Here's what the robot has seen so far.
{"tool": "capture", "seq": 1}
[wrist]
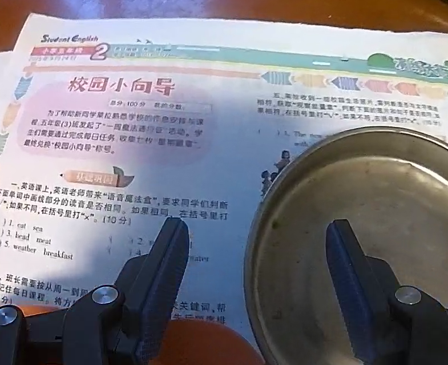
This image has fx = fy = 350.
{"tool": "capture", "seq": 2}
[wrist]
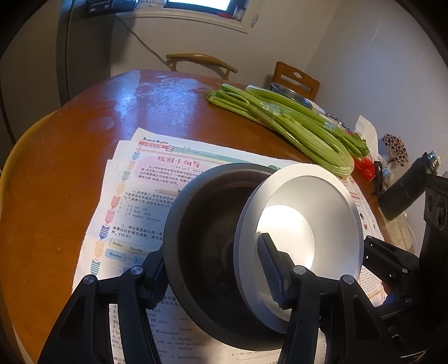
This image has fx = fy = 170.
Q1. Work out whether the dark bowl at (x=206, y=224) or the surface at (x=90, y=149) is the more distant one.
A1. the surface at (x=90, y=149)

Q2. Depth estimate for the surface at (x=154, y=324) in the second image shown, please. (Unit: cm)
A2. 11 cm

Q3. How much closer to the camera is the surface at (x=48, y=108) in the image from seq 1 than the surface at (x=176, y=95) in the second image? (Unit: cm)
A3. 20 cm

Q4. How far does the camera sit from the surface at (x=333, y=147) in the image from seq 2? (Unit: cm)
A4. 34 cm

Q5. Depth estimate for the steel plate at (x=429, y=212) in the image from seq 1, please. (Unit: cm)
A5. 16 cm

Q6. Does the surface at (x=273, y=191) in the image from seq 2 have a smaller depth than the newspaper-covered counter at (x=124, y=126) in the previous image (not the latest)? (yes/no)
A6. yes

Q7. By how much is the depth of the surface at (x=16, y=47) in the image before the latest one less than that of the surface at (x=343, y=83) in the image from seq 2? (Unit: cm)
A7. 60 cm

